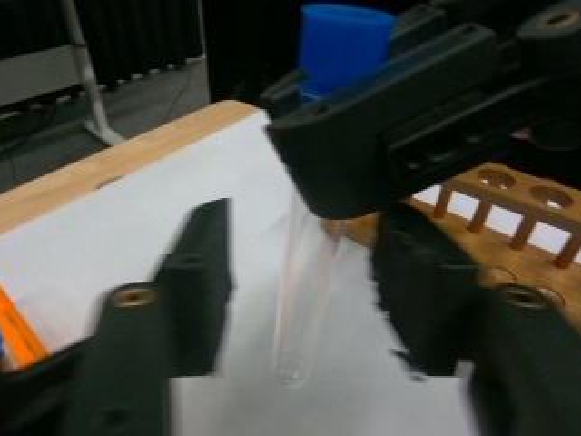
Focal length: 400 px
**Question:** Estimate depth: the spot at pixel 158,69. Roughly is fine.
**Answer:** 2.3 m

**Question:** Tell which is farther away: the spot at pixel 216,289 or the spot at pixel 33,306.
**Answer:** the spot at pixel 33,306

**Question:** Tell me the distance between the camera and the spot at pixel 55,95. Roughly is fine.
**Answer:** 1.9 m

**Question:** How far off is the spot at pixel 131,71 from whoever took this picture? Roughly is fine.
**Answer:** 2.2 m

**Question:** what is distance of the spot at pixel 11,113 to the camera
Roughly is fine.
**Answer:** 1.8 m

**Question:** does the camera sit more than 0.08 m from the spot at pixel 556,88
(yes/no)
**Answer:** no

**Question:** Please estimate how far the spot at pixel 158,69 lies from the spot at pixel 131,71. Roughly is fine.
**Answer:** 0.2 m

